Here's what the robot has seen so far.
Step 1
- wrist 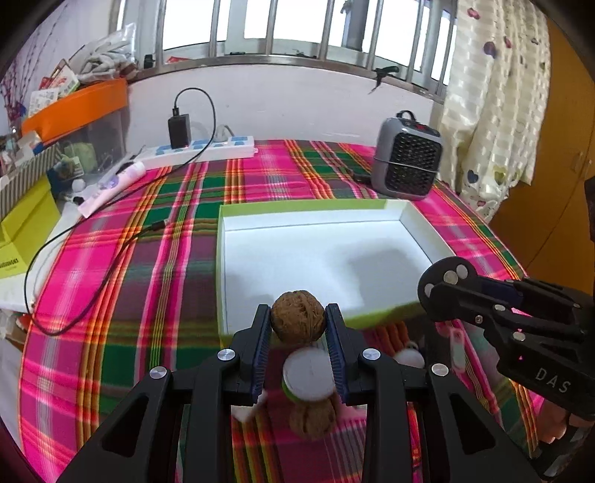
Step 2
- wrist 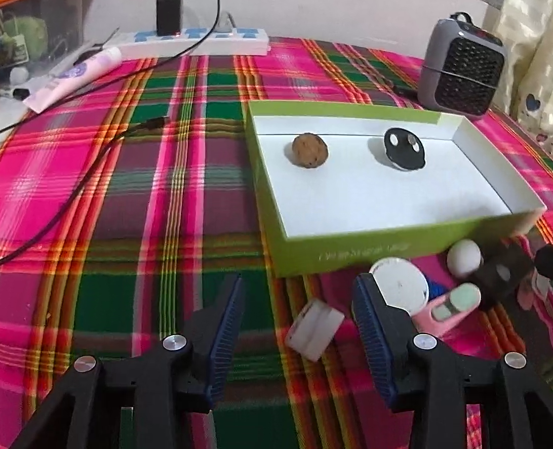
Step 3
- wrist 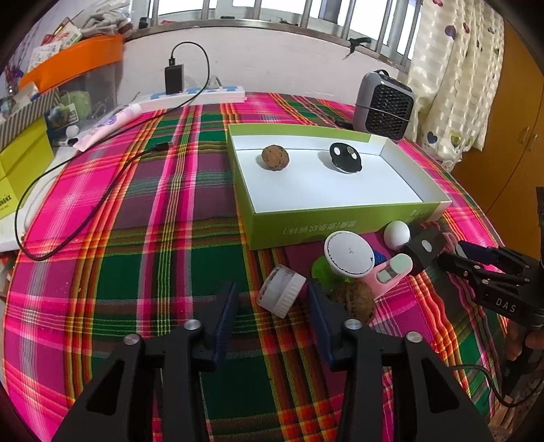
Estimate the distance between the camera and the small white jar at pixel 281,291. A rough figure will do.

4 inches

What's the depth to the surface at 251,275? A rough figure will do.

5 inches

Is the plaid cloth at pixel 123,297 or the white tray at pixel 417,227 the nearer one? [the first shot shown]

the plaid cloth

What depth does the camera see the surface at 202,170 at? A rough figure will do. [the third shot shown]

8 inches

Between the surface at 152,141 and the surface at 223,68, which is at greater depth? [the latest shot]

the surface at 223,68

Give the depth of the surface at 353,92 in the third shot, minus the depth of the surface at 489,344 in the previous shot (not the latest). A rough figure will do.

16 inches

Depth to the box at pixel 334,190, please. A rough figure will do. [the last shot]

8 inches

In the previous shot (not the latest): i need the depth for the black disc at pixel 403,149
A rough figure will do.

10 inches

